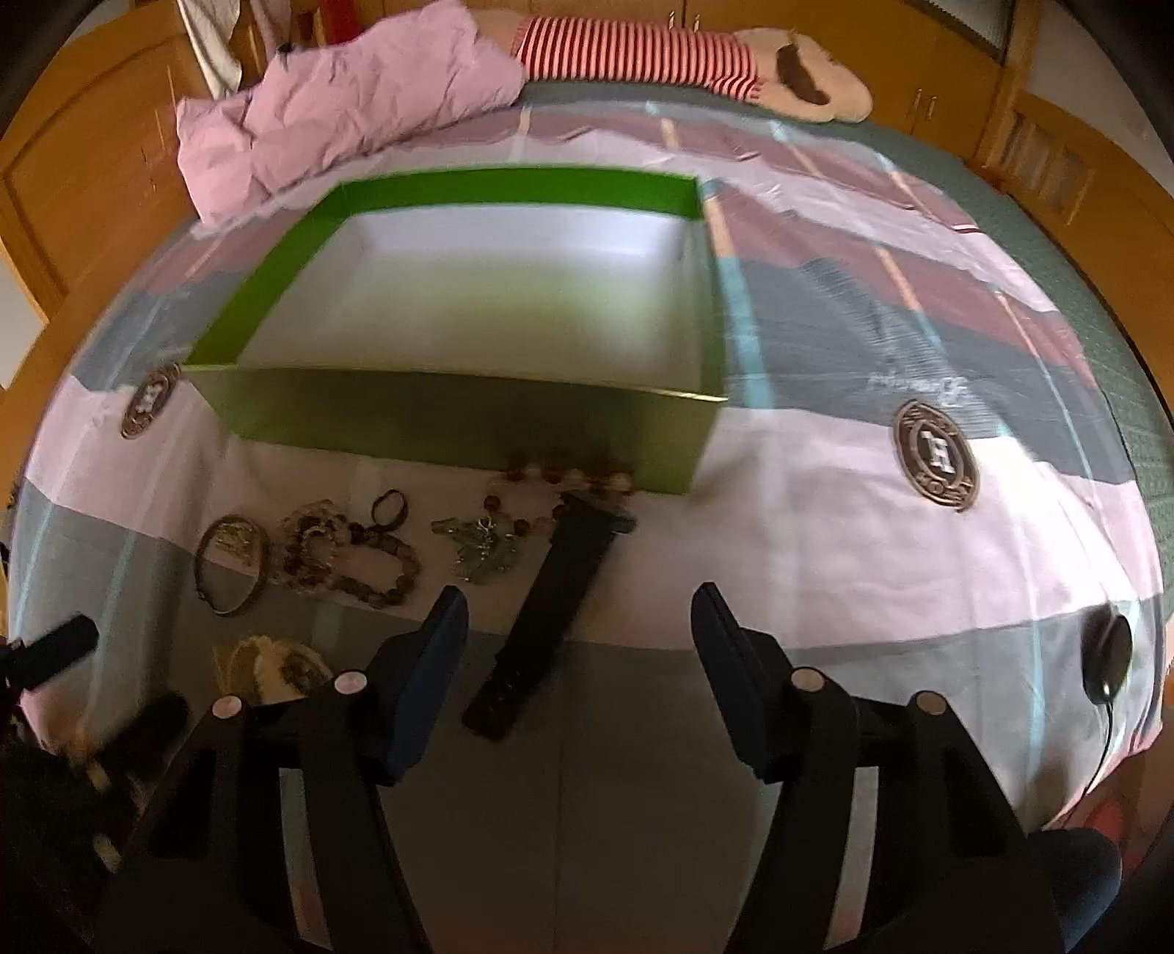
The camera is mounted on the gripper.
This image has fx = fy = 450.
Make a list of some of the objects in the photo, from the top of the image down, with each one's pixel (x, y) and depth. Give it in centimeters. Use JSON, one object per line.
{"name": "green box", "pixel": [491, 318], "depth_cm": 27.4}
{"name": "beaded bracelet", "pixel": [616, 485], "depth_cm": 20.3}
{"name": "black strap", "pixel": [582, 537], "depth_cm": 17.9}
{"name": "beige scrunchie", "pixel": [263, 669], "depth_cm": 13.5}

